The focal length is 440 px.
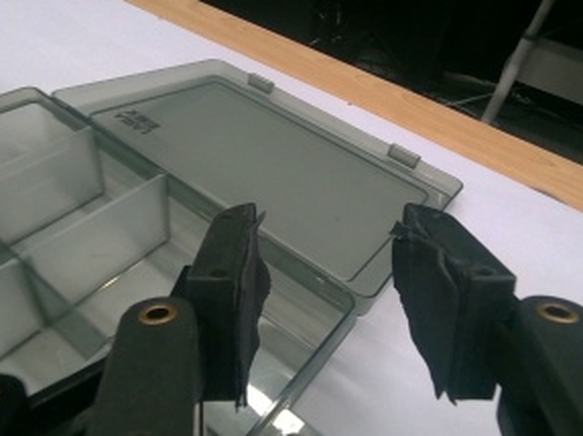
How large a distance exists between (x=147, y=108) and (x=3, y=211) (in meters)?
0.121

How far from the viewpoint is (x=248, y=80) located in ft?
1.053

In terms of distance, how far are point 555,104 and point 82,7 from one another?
6.133 feet

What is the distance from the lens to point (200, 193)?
0.183m

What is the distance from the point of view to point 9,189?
0.186 meters

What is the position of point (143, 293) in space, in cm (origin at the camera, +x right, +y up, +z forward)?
(-6.5, -3.3, 19.3)

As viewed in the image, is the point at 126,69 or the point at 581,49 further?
the point at 581,49

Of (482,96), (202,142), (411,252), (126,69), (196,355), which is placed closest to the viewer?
(196,355)

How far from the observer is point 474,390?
7.7 cm

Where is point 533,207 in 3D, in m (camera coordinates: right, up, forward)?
(0.152, 0.006, 0.276)

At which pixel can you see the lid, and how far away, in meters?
[269,173], 0.261 meters

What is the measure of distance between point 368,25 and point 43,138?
1.810 m

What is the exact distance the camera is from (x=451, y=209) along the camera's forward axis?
26.3cm

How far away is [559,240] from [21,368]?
0.910 ft

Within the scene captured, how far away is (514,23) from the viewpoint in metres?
1.513

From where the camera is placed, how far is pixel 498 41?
5.160ft

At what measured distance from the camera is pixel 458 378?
0.076m

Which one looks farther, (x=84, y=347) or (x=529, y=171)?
(x=529, y=171)
